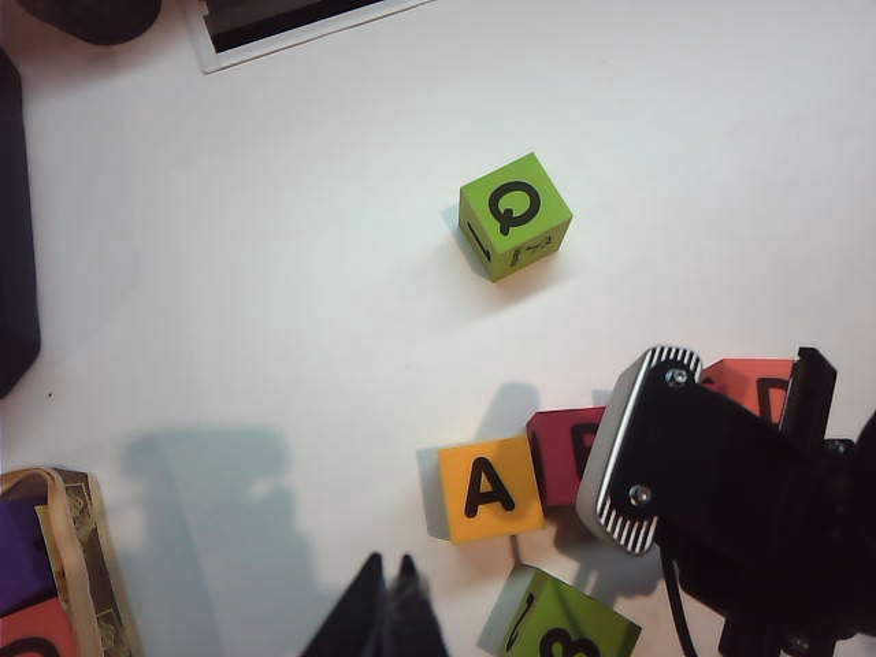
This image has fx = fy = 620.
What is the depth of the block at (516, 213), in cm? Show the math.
True span ≈ 6.4 cm
Endpoints: (468, 239), (557, 193)
Span in the image = √((557 - 468)² + (239 - 193)²) = 100 px
Depth = focal length · true span / span in the image = 620 · 6.4 / 100 = 39.7 cm
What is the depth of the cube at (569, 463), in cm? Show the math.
True span ≈ 5.0 cm
Endpoints: (565, 409), (572, 504)
Span in the image = √((572 - 565)² + (504 - 409)²) = 95 px
Depth = focal length · true span / span in the image = 620 · 5.0 / 95 = 32.6 cm
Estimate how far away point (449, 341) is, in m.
0.41
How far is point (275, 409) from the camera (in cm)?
39.3
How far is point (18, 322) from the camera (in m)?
0.38
